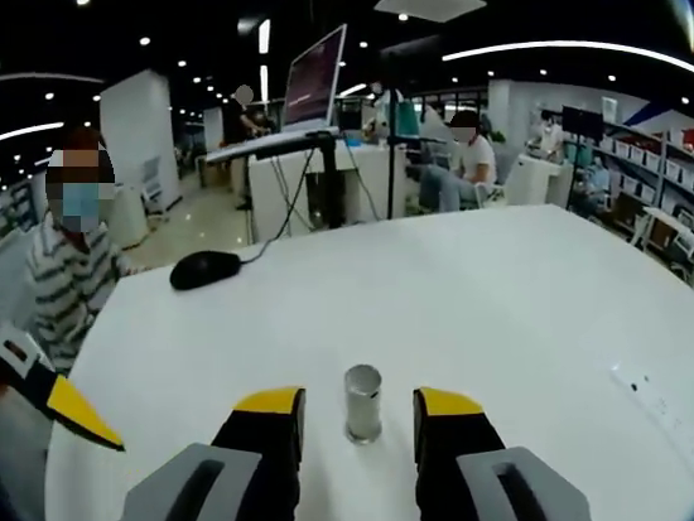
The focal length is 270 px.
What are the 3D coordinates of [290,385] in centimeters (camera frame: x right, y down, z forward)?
(-4.5, 10.0, 19.5)

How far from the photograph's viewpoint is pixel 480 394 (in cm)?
17.3

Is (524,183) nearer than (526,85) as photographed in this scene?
Yes

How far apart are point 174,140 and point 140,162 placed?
1490 mm

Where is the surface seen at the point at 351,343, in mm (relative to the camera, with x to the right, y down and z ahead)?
(4, 76, 236)

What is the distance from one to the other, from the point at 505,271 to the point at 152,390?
448 millimetres

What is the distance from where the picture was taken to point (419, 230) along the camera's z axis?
0.469 metres

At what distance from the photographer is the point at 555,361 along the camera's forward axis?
18.6 centimetres

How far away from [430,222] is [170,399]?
19.69 inches

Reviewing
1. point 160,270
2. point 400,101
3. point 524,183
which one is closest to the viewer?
point 160,270

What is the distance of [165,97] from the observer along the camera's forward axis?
10.357 feet

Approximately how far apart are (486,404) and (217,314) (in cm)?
28.4

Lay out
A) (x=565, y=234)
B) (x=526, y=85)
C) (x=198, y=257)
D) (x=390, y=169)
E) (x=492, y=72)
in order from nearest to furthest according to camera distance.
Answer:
(x=198, y=257)
(x=565, y=234)
(x=390, y=169)
(x=526, y=85)
(x=492, y=72)

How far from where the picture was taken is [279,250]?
1.369 feet

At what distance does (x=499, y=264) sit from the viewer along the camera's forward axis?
354 mm

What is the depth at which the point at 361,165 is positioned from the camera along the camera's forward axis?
1.918 meters

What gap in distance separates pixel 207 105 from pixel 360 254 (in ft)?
18.227

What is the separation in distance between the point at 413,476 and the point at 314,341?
150mm

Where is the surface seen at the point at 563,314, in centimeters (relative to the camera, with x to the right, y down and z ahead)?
(26.2, 6.2, 24.1)

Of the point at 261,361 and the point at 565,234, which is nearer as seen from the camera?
the point at 261,361

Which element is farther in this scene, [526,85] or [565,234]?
[526,85]

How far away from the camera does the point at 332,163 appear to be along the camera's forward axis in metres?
0.707

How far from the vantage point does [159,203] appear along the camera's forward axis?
10.429 ft
